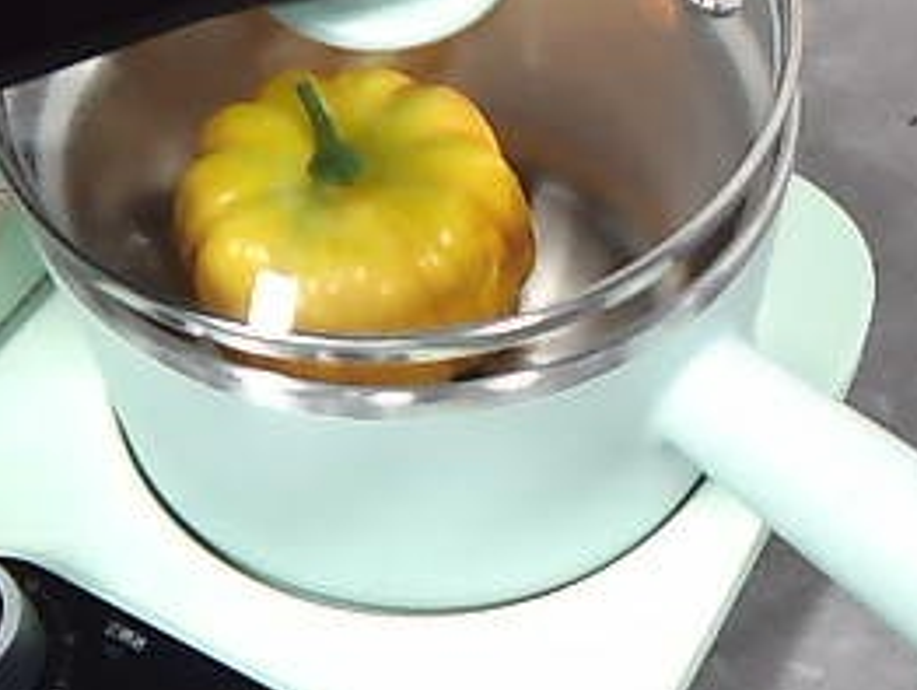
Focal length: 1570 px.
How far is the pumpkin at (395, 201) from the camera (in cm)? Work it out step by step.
Real span ≈ 7.8 cm
Edge pixels: (176, 201), (526, 201)
Span in pixels = 526 - 176 = 350 px
Distance = focal length * real span / span in pixels = 1570 * 7.8 / 350 = 35.0 cm
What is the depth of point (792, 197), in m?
0.418
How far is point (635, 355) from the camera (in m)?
0.287
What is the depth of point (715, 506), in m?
0.363
